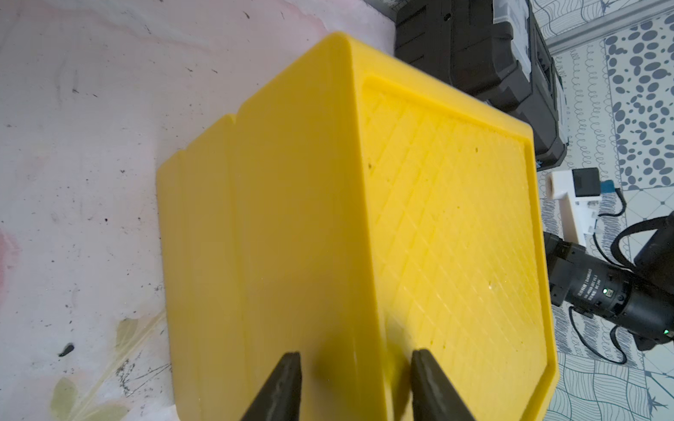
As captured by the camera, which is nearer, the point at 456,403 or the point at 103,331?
the point at 456,403

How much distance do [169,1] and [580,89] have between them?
885mm

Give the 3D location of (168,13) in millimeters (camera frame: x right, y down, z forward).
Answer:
(-143, -158, 255)

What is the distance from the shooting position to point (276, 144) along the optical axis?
4.02 inches

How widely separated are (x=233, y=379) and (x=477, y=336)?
0.117 metres

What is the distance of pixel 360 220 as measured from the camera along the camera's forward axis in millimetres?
76

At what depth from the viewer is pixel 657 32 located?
0.580 meters

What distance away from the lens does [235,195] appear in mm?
129

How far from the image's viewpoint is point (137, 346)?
22.6 centimetres

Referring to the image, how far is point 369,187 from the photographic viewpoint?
78 millimetres

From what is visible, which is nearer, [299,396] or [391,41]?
[299,396]

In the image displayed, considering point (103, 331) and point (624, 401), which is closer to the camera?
point (103, 331)

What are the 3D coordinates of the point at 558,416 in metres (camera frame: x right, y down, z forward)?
(0.601, 0.522, 0.742)

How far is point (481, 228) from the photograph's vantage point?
0.460ft

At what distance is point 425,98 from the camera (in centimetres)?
10.3

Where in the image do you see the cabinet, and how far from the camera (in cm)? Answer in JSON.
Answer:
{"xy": [305, 198], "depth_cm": 9.1}

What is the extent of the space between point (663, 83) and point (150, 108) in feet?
3.100

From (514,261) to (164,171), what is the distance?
0.246 metres
